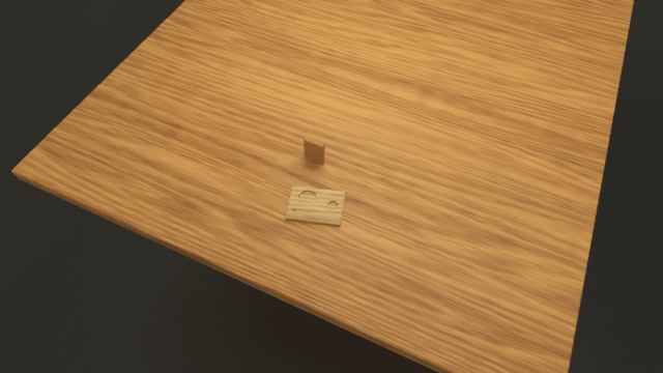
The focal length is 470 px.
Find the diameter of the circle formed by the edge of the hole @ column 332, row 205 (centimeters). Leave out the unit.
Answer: 2
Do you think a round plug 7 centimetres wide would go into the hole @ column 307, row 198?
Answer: no
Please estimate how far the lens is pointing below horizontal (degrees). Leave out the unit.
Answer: 57
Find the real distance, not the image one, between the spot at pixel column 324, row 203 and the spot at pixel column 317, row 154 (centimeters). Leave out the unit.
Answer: 10
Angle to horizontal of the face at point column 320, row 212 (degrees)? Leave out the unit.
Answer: 0
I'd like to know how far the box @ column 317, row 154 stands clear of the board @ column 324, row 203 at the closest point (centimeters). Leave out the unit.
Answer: 6
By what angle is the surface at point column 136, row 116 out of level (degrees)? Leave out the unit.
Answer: 0
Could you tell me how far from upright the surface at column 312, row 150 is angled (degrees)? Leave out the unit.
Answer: 0
